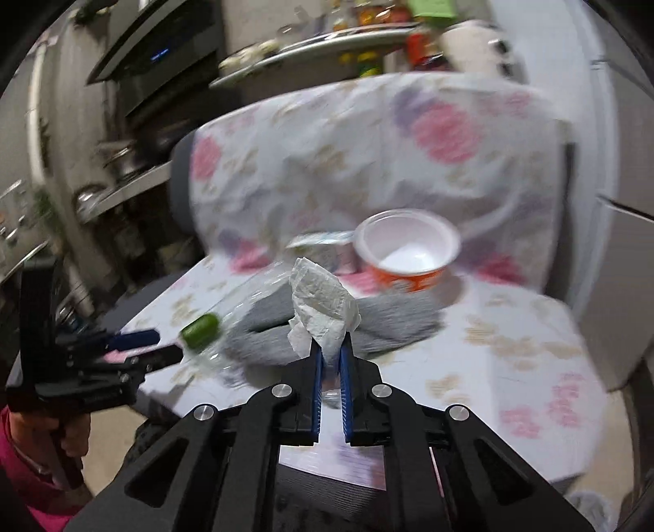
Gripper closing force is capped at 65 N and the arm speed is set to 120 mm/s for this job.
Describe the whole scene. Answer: A gripper is holding a crumpled white tissue above a surface draped in a pink-flowered cloth, where a bowl, a grey cloth and some plastic packaging lie. A second gripper held by a person is at the left. The background looks like a kitchen, with a shelf of bottles and jars.
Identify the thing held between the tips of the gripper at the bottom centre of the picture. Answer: It is a crumpled white tissue.
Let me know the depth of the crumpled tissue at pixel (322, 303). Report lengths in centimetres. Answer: 10.7
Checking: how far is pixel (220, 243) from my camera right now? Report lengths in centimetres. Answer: 55.6
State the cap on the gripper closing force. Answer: 65 N
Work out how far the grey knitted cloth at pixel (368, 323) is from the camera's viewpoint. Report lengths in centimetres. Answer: 27.2
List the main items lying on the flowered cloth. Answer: Bowl, grey cloth, crumpled tissue, clear plastic packaging, green object
